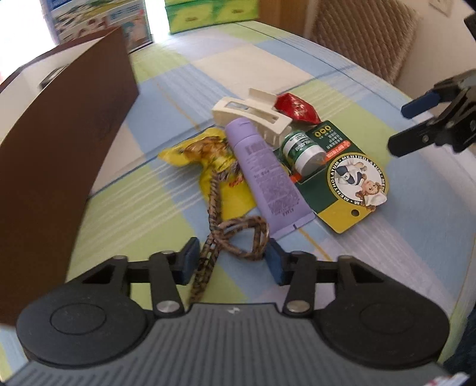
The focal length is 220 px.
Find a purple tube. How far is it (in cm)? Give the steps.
Position in the image: (280, 201)
Endpoints: (235, 119), (294, 229)
Size in pixels = √((294 - 235)² + (229 - 119)²) = 125 px
True size ≈ 11.0 cm
Distance from the camera = focal length × true size / size in pixels = 220 × 11.0 / 125 = 19.4 cm
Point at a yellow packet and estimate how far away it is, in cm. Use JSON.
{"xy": [208, 149], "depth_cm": 20.5}
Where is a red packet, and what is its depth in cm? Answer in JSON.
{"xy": [288, 103], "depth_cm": 23.2}
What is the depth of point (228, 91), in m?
0.29
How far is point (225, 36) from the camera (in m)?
0.43
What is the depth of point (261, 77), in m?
0.31
